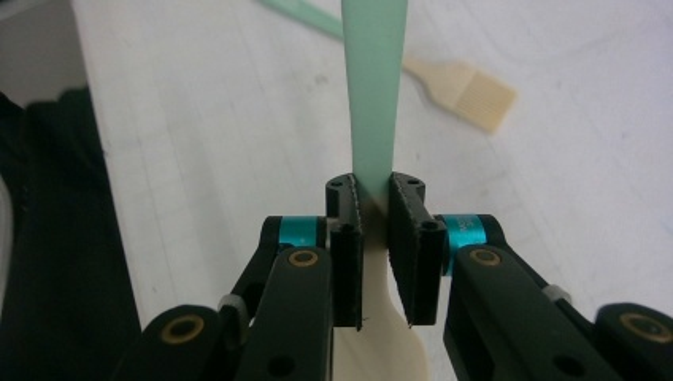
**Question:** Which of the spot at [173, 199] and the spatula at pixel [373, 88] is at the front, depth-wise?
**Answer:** The closer one is the spatula at pixel [373, 88].

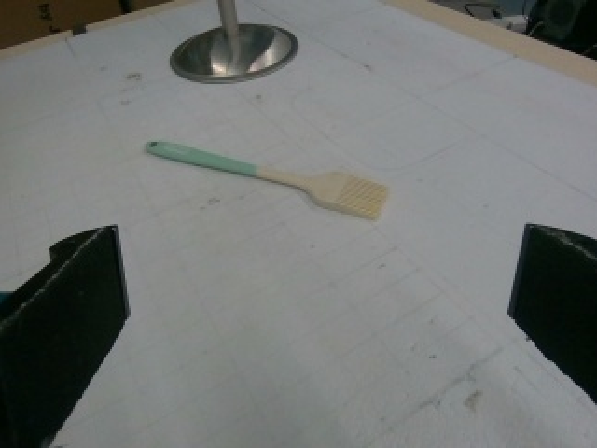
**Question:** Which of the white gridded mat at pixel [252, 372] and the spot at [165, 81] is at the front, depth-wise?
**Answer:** The closer one is the white gridded mat at pixel [252, 372].

